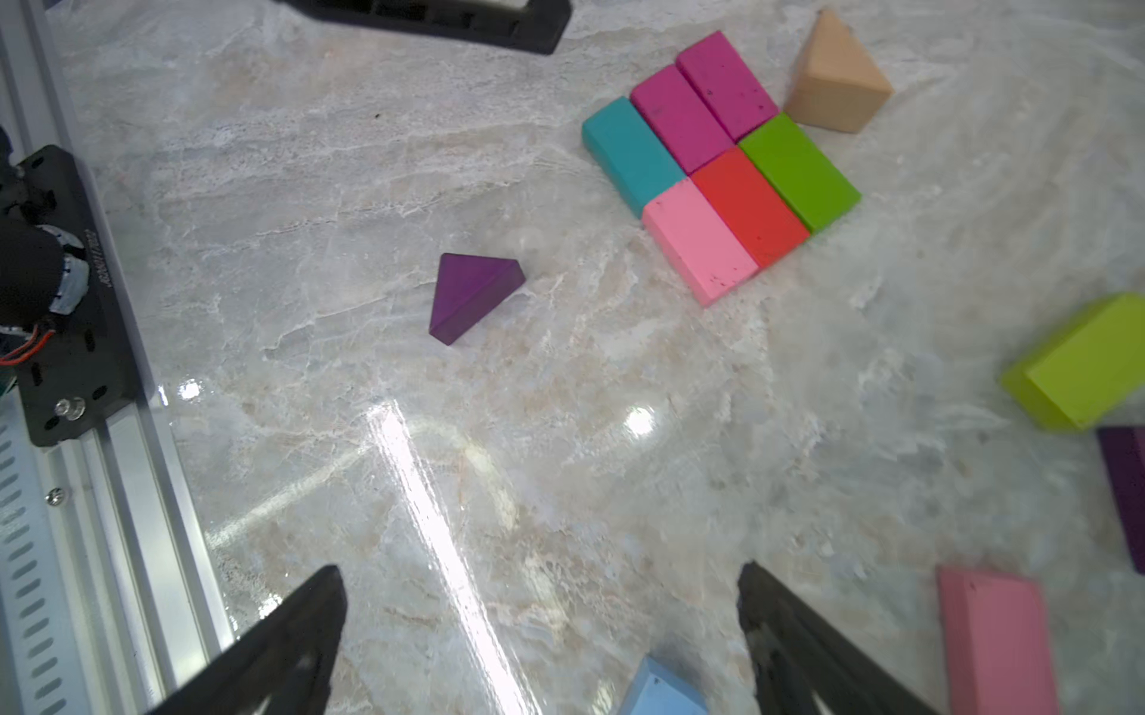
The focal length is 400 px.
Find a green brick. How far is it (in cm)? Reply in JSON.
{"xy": [785, 155], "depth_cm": 21.1}
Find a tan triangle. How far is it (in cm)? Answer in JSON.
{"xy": [836, 58], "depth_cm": 20.1}
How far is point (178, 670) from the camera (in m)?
0.218
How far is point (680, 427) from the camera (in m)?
0.208
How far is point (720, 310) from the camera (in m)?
0.216
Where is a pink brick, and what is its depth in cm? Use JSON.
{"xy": [709, 259], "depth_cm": 20.6}
